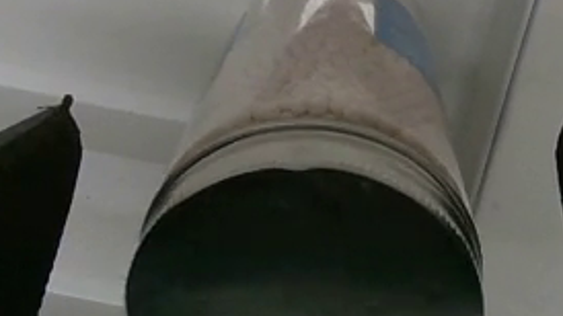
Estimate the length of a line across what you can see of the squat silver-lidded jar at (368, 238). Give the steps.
Real size ≈ 5.2 cm
Edge pixels: (181, 149), (479, 292)
Apparent size = √((479 − 181)² + (292 − 149)²) = 331 px
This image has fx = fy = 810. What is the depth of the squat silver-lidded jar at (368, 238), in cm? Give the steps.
Depth = focal length × real size / apparent size = 810 × 5.2 / 331 = 12.7 cm
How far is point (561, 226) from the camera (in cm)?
29.8
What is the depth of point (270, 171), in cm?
11.7
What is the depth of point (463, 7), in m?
0.26
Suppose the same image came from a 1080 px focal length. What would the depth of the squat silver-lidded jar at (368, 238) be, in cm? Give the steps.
Depth = focal length × real size / apparent size = 1080 × 5.2 / 331 = 17.0 cm
